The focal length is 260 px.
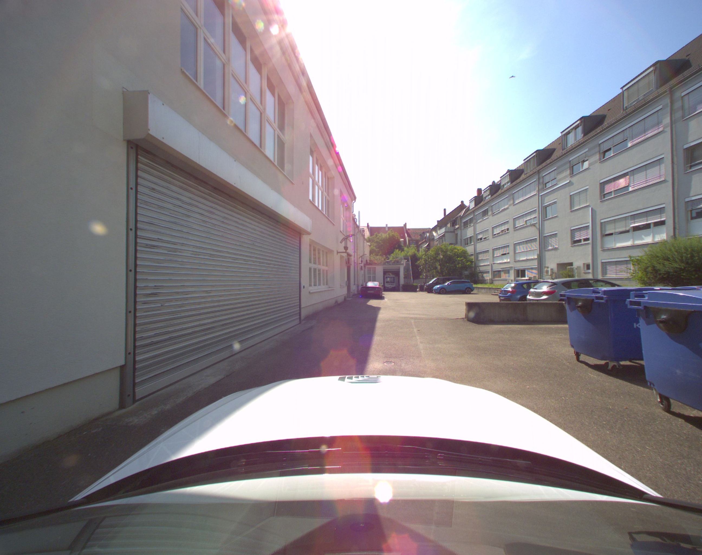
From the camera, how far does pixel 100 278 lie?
2.90m

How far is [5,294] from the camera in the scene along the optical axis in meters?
2.18

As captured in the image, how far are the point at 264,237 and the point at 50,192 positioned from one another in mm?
4241

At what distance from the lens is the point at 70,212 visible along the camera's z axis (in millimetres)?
2622

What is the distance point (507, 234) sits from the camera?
1325 inches

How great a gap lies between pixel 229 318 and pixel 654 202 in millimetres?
25069

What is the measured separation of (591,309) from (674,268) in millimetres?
12503

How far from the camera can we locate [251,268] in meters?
6.07

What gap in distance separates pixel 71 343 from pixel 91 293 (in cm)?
52

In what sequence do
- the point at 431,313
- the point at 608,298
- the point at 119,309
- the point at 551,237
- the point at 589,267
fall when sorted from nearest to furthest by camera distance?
the point at 119,309, the point at 608,298, the point at 431,313, the point at 589,267, the point at 551,237

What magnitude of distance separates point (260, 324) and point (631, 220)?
2503cm

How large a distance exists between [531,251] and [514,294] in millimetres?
18938

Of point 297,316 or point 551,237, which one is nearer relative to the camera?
point 297,316

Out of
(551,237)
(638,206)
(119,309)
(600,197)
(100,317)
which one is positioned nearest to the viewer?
(100,317)

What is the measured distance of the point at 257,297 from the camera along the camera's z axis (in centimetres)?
643

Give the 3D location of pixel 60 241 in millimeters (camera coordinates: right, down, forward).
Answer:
(-2858, -333, 2540)

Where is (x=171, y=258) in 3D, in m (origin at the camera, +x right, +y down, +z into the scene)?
(-2.72, -0.26, 3.88)

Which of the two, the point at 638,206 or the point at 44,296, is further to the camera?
the point at 638,206

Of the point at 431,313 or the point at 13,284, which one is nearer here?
the point at 13,284

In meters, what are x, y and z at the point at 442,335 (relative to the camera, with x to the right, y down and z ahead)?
(2.27, 1.54, 6.87)

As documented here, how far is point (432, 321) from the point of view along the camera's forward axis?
8895 millimetres

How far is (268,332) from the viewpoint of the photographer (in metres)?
6.86

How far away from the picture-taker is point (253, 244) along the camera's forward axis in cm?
604
